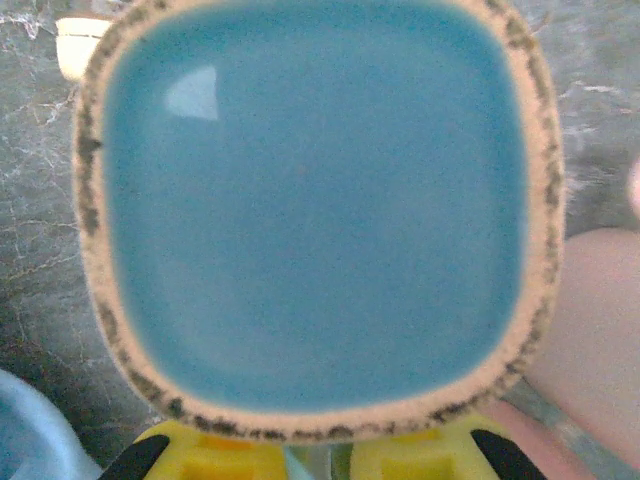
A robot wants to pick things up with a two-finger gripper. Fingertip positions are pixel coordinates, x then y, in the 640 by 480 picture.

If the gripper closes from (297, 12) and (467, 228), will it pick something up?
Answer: No

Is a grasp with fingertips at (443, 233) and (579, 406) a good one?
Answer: Yes

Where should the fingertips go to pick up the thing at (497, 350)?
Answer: [[391, 240], [610, 381]]

